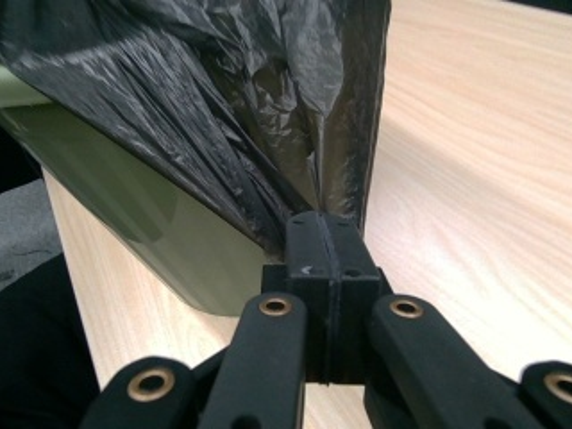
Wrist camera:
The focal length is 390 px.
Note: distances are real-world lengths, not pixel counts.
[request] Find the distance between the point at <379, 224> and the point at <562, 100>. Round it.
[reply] 0.22 meters.
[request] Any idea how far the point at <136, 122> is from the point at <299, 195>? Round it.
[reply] 0.06 meters.
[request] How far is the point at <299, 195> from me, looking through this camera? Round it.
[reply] 0.14 meters.
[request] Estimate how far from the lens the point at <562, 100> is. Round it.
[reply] 0.36 meters.
